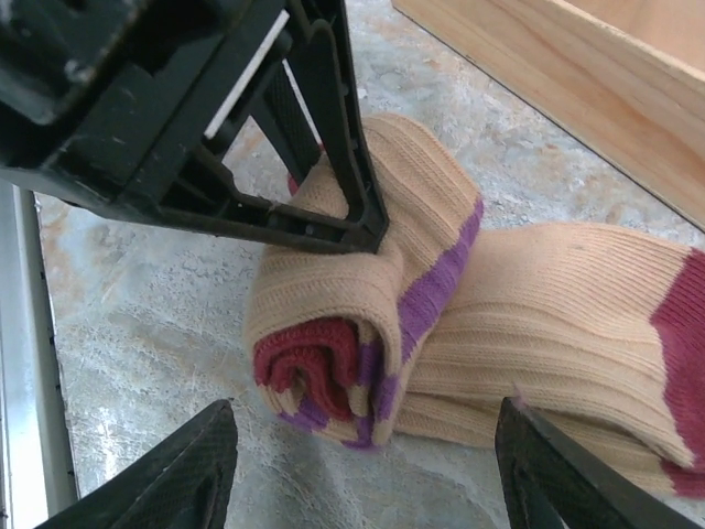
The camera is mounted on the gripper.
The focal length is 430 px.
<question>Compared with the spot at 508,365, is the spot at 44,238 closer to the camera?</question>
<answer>no</answer>
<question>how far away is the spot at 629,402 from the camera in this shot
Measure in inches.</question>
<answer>4.6</answer>
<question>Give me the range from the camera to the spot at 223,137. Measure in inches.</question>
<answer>2.8</answer>
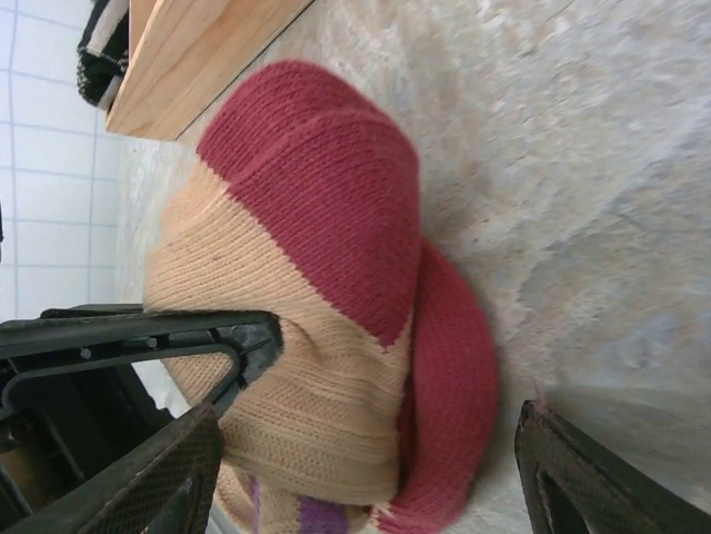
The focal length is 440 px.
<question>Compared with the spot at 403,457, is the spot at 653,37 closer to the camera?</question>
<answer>yes</answer>
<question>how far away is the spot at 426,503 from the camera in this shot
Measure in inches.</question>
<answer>4.2</answer>
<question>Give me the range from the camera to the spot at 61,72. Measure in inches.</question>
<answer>24.5</answer>
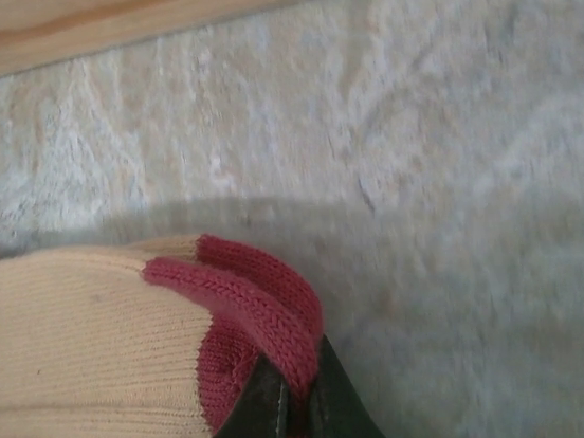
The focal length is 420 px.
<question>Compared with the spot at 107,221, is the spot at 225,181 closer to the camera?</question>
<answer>yes</answer>
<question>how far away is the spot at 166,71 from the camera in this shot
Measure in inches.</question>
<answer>5.2</answer>
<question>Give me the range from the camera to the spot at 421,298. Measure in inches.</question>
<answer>3.6</answer>
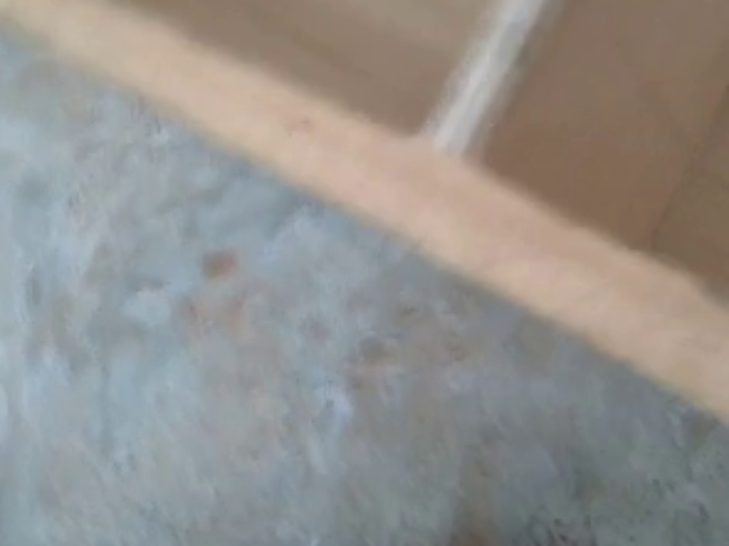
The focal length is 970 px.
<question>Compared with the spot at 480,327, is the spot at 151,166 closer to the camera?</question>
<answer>no</answer>
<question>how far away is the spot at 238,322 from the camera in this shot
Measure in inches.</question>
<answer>5.0</answer>
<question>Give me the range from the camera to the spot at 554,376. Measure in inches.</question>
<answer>4.2</answer>
